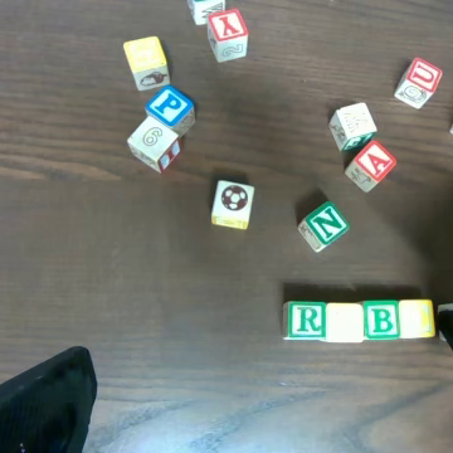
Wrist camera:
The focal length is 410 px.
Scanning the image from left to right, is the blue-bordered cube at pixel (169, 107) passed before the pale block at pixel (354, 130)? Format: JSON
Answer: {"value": "yes"}
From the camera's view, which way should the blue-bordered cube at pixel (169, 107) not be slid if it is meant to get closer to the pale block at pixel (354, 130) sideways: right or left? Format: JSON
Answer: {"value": "left"}
